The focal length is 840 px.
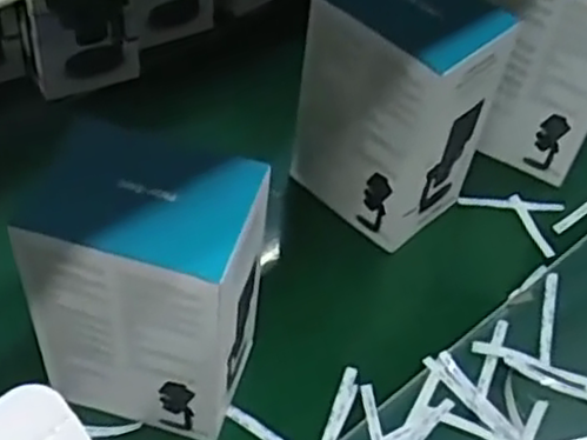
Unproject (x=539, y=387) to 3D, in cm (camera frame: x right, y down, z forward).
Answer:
(22.4, 15.2, 75.4)

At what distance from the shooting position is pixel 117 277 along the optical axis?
21.72 inches

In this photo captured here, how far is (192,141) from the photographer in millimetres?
1086

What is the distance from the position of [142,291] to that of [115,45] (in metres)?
0.468

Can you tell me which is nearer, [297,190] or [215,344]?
[215,344]

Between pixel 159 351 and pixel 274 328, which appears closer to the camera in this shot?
pixel 159 351

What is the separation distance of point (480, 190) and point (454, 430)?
310 mm

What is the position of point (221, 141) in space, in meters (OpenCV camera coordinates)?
(-0.092, -0.099, 1.087)

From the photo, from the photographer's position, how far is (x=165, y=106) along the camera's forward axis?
1073 mm

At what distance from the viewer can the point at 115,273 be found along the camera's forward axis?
1.807 feet

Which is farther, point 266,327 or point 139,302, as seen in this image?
point 266,327

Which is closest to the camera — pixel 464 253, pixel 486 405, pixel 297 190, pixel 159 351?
pixel 159 351

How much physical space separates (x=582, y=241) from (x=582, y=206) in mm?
87

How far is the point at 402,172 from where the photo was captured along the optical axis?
0.791 meters

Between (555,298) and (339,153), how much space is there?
0.258 metres

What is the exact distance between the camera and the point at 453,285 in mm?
1160

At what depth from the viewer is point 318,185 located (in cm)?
89.8

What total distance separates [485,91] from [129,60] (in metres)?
0.410

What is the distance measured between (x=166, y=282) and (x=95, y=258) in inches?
1.94

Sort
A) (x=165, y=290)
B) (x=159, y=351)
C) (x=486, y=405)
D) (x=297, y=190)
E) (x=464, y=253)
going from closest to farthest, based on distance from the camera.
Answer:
(x=165, y=290), (x=159, y=351), (x=486, y=405), (x=297, y=190), (x=464, y=253)

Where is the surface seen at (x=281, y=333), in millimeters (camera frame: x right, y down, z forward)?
(-14, 134, 980)

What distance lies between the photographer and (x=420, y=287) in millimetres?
1174

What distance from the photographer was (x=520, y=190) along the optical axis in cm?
93.8
